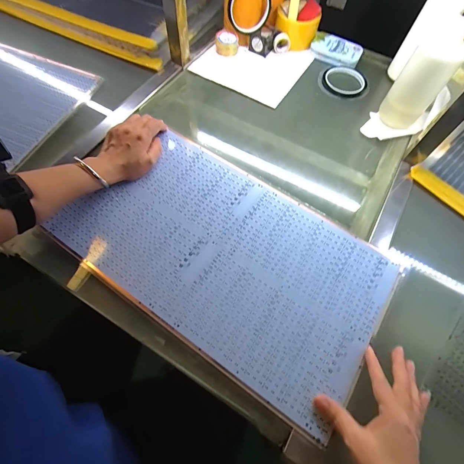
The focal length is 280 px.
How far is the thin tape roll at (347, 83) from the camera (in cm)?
57.6
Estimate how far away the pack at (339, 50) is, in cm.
60.4
